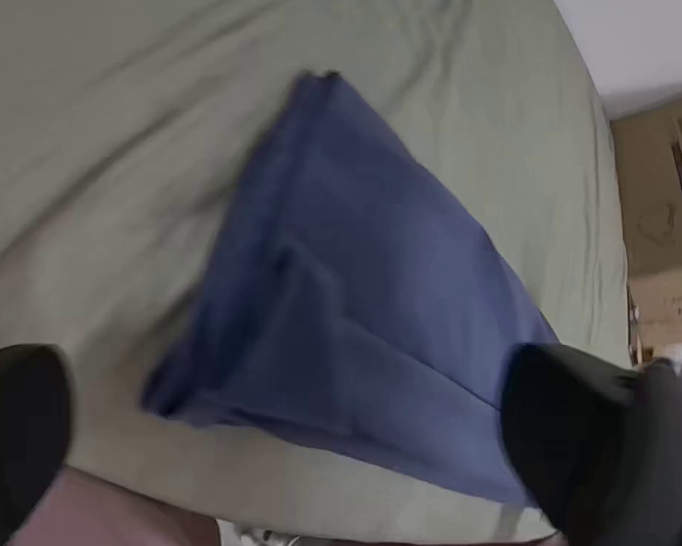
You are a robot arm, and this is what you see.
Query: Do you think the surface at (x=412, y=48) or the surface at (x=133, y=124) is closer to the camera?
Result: surface at (x=133, y=124)
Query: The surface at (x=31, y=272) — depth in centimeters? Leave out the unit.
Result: 10.4
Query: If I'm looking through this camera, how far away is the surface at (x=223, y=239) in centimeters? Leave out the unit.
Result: 15.4
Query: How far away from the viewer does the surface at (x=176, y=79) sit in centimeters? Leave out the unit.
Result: 14.2
